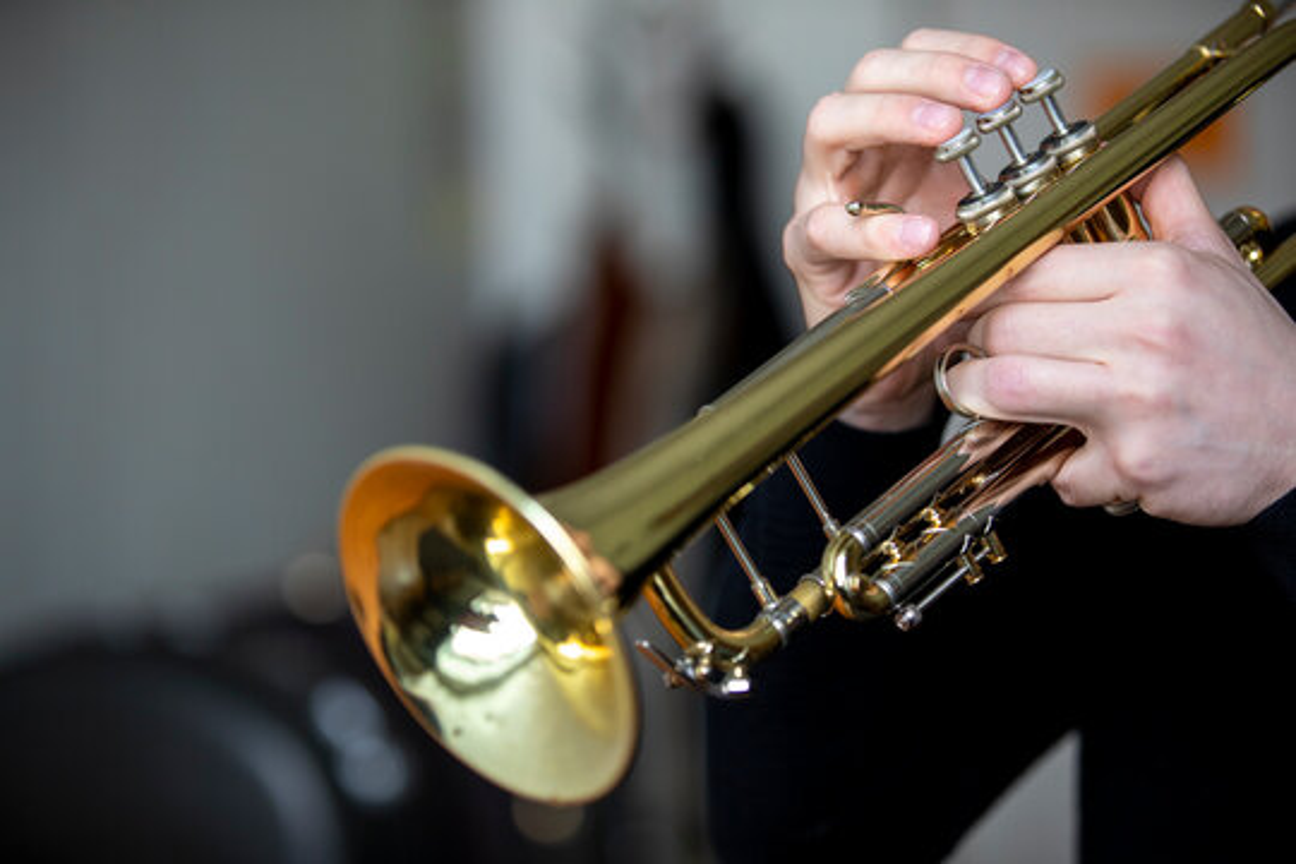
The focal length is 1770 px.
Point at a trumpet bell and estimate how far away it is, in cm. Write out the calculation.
Pixel: (488, 622)
Opposite edges: (373, 457), (603, 793)
Apparent size = √((603 - 373)² + (793 - 457)²) = 407 px
True size ≈ 12.0 cm
Depth = focal length × true size / apparent size = 1770 × 12.0 / 407 = 52.2 cm
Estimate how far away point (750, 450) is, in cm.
48.5
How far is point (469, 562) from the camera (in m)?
0.53
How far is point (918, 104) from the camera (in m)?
0.54
